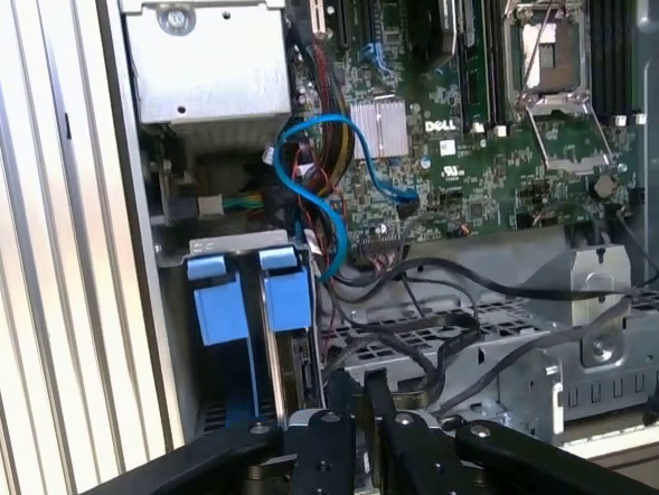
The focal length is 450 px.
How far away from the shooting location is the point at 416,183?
36.1 centimetres

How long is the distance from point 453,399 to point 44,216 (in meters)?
0.316

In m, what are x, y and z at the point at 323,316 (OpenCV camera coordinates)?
(-0.005, 0.057, 0.366)

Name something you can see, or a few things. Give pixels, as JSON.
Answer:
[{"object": "blue wire", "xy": [325, 203]}]

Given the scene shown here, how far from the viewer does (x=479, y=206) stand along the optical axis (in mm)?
377

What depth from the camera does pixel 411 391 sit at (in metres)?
0.287

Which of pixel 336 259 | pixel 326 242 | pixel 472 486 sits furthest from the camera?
pixel 326 242

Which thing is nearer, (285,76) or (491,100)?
(285,76)

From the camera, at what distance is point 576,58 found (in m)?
0.383

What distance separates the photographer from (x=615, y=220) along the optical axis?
1.335 ft

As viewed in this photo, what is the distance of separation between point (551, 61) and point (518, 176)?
3.93 inches

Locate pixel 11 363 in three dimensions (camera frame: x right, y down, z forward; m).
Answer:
(-0.236, 0.086, 0.319)

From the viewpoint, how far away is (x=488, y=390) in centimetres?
30.0

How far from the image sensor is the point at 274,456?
0.100 meters

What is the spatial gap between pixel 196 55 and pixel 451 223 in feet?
0.832

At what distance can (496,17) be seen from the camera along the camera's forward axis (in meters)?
0.358

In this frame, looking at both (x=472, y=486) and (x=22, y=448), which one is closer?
(x=472, y=486)

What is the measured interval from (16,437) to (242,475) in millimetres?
327
